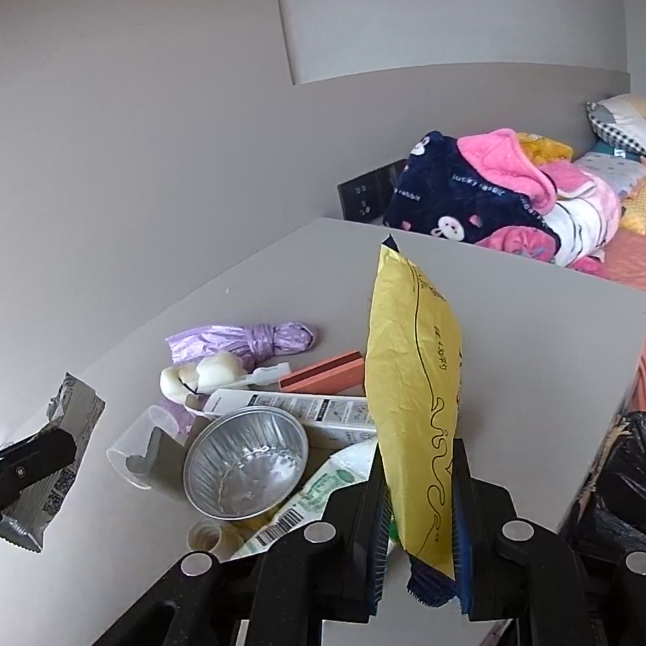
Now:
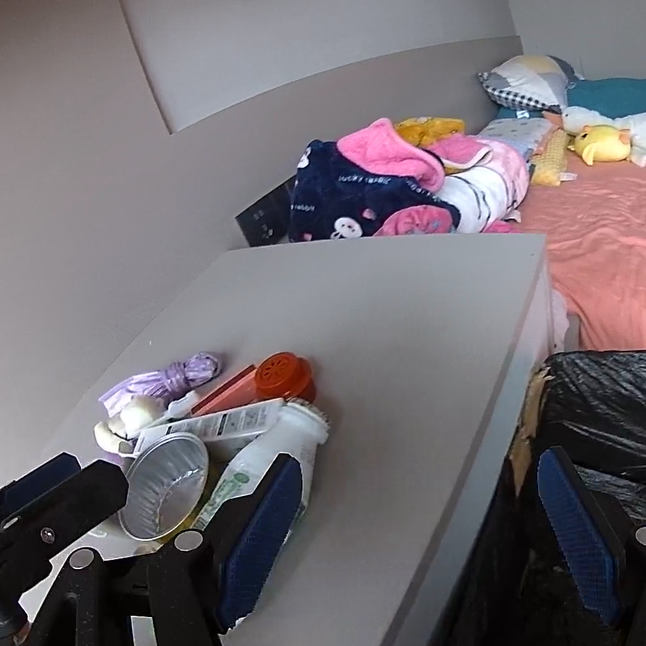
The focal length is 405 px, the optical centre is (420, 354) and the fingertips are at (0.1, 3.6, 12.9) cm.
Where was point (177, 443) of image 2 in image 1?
[269, 418]
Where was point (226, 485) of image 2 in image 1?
[327, 480]
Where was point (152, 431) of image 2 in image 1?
[230, 393]
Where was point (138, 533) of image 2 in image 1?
[200, 502]
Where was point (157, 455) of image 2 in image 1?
[240, 423]
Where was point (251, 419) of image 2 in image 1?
[359, 413]
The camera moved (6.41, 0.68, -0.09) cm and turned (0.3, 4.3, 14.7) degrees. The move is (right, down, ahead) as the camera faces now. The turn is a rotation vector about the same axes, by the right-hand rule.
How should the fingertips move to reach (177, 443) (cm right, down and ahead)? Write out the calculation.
In image 1: (269, 418)
Lens distortion: too large to triangulate
Estimated depth ≈ 23.9 cm
Right of the camera ≈ -16.9 cm
Down from the camera ≈ 6.2 cm
Offset = (right, down, depth) − fingertips = (-16.9, 6.2, 23.9) − (0.1, 3.6, 12.9) = (-17.0, 2.6, 11.0) cm
Would closing now pinch that exact spot? no
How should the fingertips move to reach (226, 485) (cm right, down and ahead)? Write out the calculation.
In image 1: (327, 480)
Lens distortion: too large to triangulate
Estimated depth ≈ 20.3 cm
Right of the camera ≈ -11.1 cm
Down from the camera ≈ 7.4 cm
Offset = (right, down, depth) − fingertips = (-11.1, 7.4, 20.3) − (0.1, 3.6, 12.9) = (-11.2, 3.8, 7.4) cm
Would closing now pinch that exact spot? no
